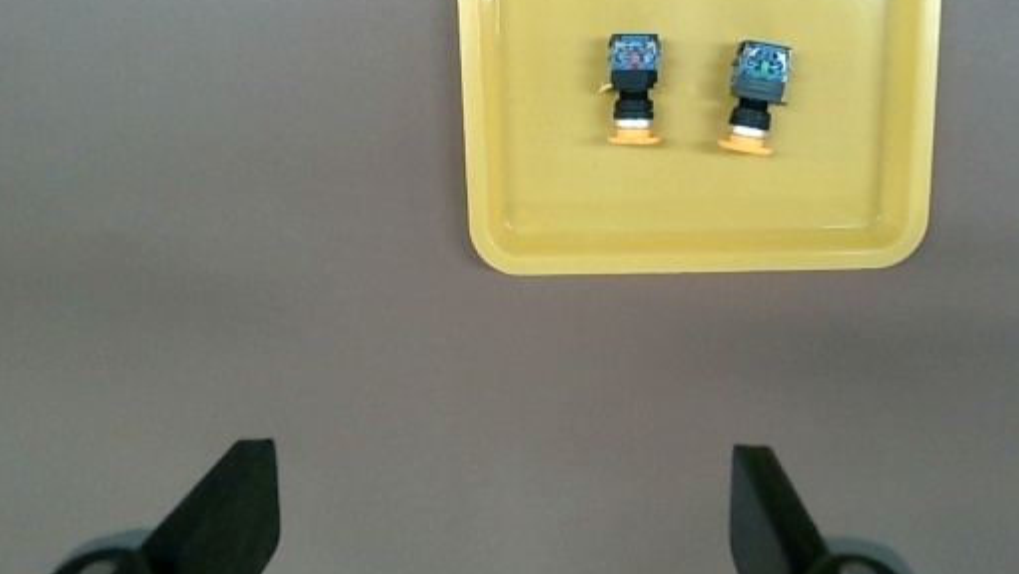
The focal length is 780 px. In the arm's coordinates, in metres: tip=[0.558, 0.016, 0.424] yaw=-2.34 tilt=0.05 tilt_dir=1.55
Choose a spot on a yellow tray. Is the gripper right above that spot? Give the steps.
Yellow tray: pixel (558, 179)
Spot straight below the gripper: (564, 175)
Offset right in the picture ≈ -0.004 m
Offset up in the picture ≈ -0.003 m
Picture right, in the arm's axes = (cos(yaw), sin(yaw)) = (cos(-2.34), sin(-2.34)) = (-0.696, -0.718)
Picture up, in the arm's axes = (-sin(yaw), cos(yaw)) = (0.718, -0.696)
Move = offset right × picture right + offset up × picture up = -0.004 × (-0.696, -0.718) + (-0.003) × (0.718, -0.696) = (0.001, 0.005) m
New position = tip + move = (0.558, 0.016) + (0.001, 0.005) = (0.559, 0.021) m
Distance to move = √(0.001² + 0.005²) = 0.005 m
Lined up (within 0.02 m)? 0.005 < 0.02, so yes
